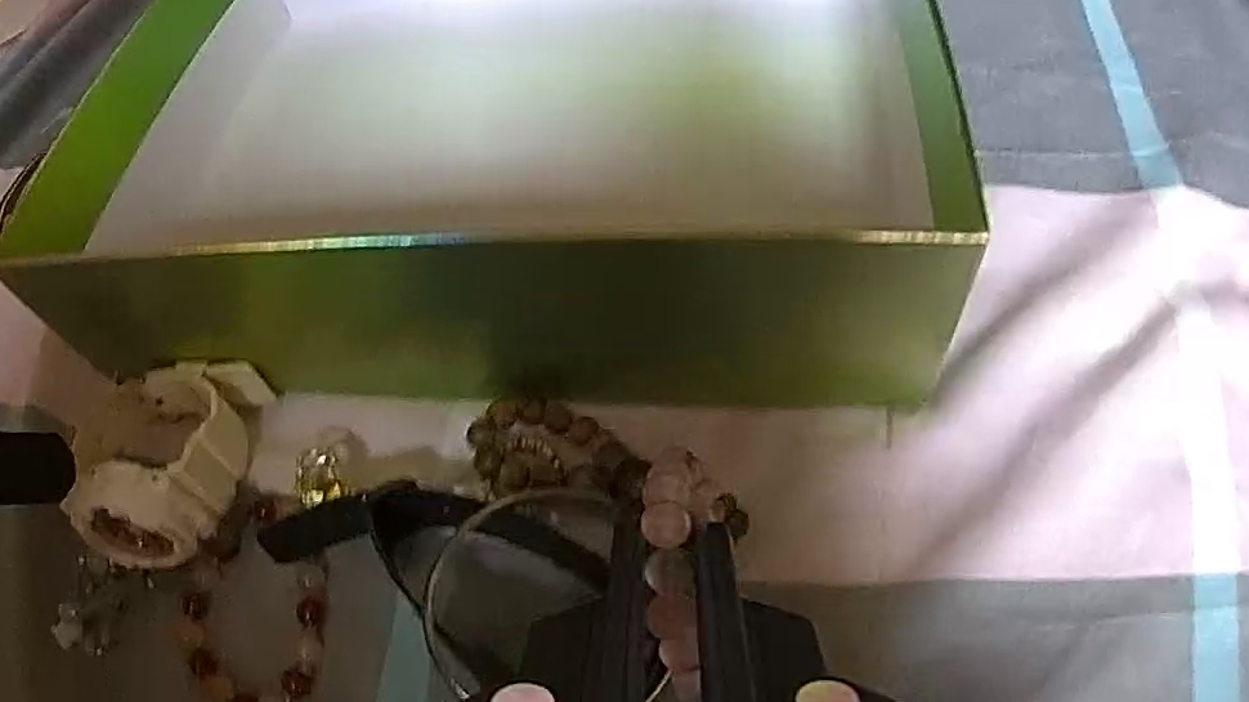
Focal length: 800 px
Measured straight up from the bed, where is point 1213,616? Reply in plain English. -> It's 0 inches up.
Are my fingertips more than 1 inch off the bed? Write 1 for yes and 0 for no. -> 1
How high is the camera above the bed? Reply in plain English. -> The camera is at 8 inches.
